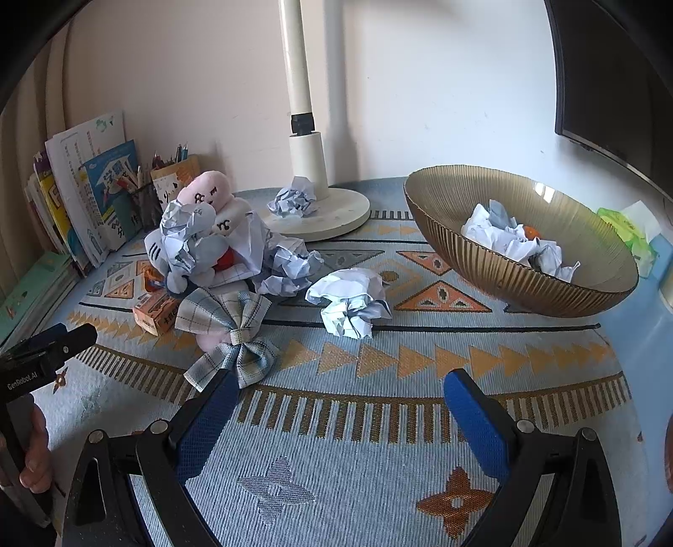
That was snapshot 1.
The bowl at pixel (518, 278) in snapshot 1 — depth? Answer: approximately 0.136 m
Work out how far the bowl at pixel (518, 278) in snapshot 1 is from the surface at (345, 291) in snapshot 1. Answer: approximately 0.115 m
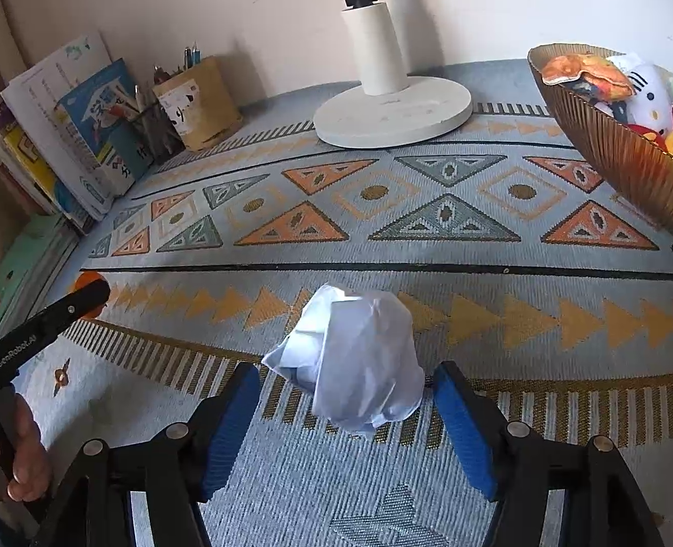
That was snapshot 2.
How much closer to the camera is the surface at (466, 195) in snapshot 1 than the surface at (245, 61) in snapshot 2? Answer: 0.052 m
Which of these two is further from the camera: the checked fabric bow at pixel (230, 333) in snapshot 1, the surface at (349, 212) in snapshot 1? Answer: the surface at (349, 212) in snapshot 1
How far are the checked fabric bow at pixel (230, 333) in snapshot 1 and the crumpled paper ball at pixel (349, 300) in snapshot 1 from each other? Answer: approximately 0.086 m
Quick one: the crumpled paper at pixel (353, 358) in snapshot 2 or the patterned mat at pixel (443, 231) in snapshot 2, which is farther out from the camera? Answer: the patterned mat
